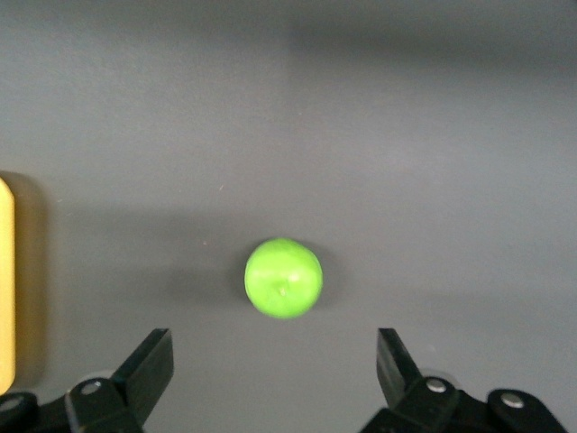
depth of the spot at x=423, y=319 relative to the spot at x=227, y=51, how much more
53 millimeters
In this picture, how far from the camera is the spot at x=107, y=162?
368 millimeters
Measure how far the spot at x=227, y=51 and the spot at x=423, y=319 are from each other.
359 millimeters
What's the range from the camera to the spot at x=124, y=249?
386 millimeters
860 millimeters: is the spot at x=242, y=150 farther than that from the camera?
no
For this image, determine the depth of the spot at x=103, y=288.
395 millimeters
